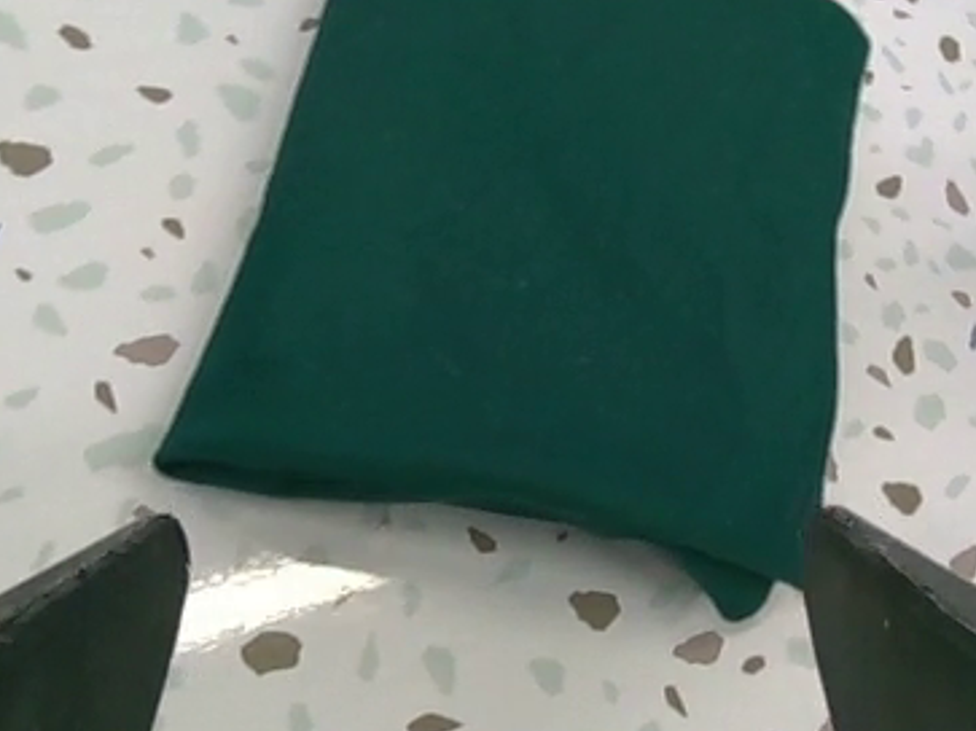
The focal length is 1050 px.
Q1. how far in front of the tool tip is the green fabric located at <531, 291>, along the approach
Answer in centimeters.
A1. 17.9 centimeters

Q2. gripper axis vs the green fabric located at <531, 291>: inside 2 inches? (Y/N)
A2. N

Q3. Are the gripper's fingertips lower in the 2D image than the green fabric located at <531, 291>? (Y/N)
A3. Y

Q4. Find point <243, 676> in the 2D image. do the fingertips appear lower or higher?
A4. higher

